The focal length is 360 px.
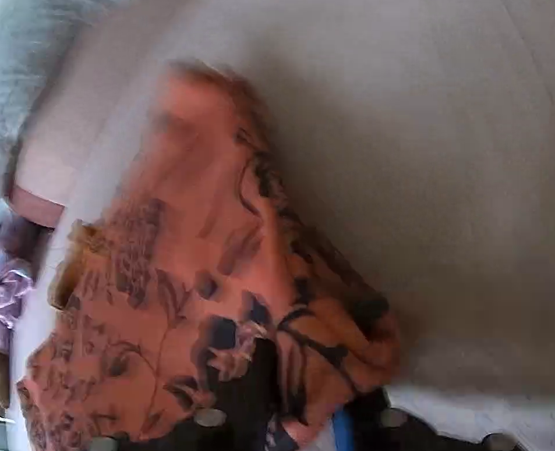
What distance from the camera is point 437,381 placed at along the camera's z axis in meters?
0.103

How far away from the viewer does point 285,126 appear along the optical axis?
0.200m

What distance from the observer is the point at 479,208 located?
11.2 cm

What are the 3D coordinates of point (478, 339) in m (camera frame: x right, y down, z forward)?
(0.065, 0.036, 0.099)

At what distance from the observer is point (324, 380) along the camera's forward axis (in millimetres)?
84

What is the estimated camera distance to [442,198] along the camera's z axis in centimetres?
12.4

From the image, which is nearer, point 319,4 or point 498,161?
point 498,161

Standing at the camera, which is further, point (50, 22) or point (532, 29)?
point (50, 22)

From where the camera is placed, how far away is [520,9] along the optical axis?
117mm

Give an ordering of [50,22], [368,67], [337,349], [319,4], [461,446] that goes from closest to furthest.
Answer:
1. [461,446]
2. [337,349]
3. [368,67]
4. [319,4]
5. [50,22]

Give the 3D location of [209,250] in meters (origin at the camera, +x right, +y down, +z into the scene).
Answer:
(-0.029, 0.011, 0.152)

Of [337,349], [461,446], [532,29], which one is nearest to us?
[461,446]

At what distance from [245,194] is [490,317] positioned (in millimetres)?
103

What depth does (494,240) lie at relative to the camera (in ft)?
0.346

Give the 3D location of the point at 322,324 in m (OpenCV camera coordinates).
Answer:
(0.012, 0.026, 0.091)

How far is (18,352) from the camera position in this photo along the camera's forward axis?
0.596m

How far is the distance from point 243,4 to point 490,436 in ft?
1.245

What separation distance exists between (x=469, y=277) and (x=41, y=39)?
0.669 meters

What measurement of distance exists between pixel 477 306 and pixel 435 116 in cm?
8.0

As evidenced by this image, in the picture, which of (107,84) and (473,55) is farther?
(107,84)

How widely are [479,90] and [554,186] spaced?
0.053 meters

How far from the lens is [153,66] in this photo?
45.1 centimetres

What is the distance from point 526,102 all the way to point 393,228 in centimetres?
7.5
